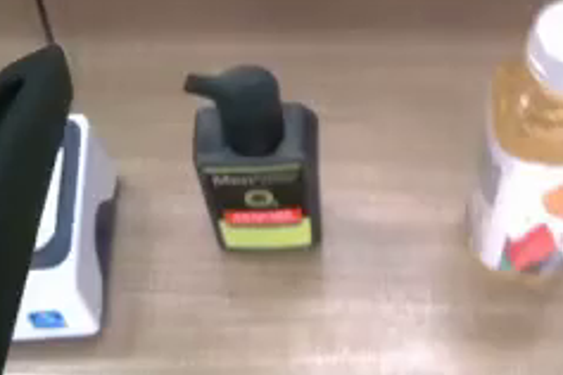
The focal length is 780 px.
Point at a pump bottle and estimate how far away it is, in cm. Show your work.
Position in the image: (255, 169)
Edge pixels: (195, 168), (317, 152)
Apparent span = sqrt((317 - 195)^2 + (168 - 152)^2) = 123 px
Real span: about 6.5 cm
Distance from the camera = focal length * real span / apparent span = 780 * 6.5 / 123 = 41.2 cm
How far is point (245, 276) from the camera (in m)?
0.48
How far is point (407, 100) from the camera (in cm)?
56.3
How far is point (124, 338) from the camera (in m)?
0.46
